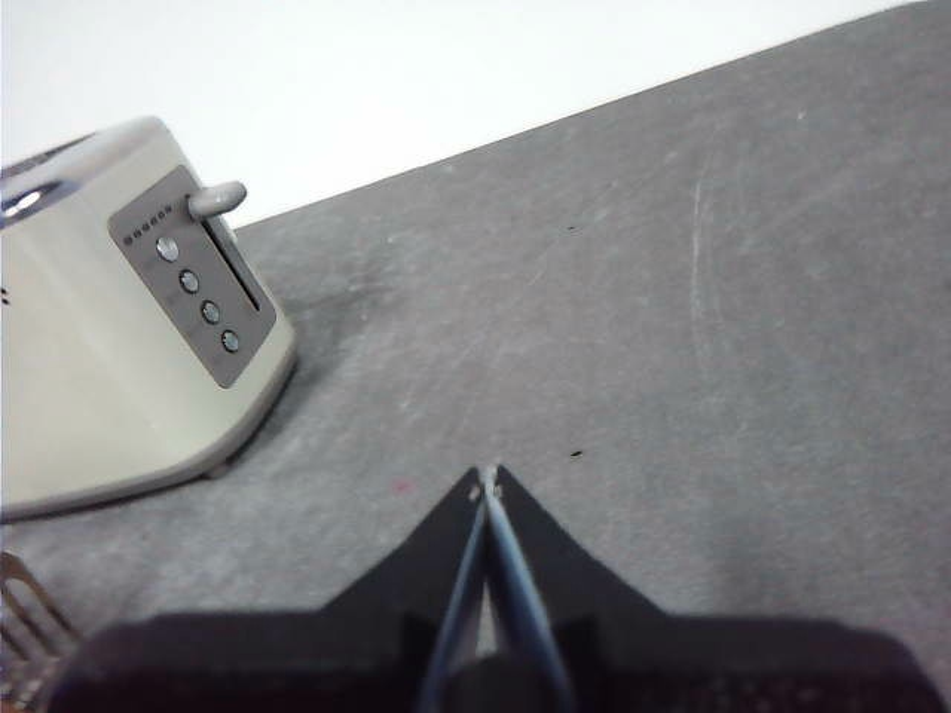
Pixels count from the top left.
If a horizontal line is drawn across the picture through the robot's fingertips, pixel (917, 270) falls above it.
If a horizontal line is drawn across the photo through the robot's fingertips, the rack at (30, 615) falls below it.
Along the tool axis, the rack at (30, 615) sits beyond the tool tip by 168 millimetres.
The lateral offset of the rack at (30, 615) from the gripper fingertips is 235 millimetres to the left.
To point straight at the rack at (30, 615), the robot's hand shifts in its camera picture down.
